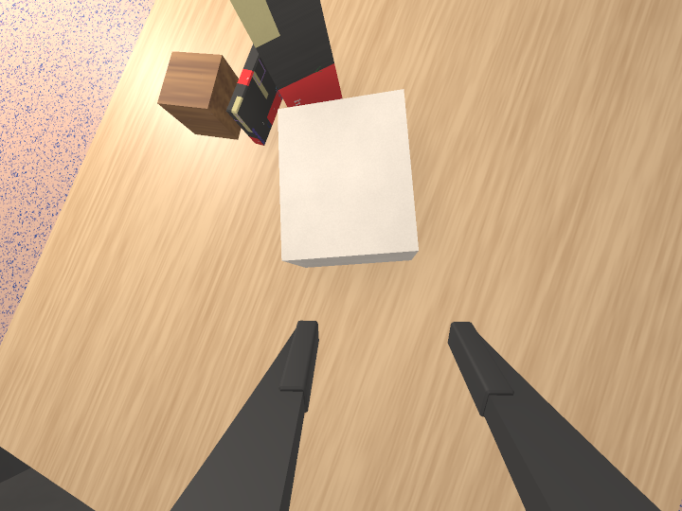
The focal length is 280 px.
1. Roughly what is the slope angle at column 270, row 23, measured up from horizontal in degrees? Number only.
90
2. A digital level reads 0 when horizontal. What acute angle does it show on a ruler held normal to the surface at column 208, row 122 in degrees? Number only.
0
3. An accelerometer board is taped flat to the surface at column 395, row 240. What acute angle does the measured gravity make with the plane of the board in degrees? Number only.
90
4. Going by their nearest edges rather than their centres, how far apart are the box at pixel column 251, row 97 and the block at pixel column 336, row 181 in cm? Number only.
2.5
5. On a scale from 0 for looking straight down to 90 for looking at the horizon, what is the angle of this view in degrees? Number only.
12
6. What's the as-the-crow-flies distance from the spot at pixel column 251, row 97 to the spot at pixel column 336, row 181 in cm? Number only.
8.0
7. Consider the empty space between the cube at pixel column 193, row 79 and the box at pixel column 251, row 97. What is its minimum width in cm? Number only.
1.4
